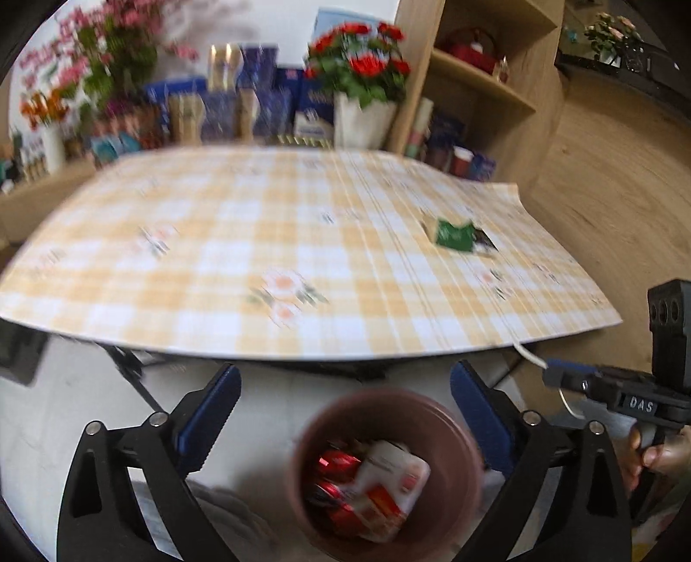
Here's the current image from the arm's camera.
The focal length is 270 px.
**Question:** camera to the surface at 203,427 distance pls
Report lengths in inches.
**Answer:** 2.7 in

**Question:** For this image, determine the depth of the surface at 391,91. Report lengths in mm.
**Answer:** 552 mm

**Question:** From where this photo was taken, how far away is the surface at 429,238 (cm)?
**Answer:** 37.3 cm

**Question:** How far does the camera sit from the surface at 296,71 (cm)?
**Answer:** 66.4 cm

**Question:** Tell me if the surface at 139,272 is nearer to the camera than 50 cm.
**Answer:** yes

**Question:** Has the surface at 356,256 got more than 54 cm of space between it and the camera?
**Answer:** no

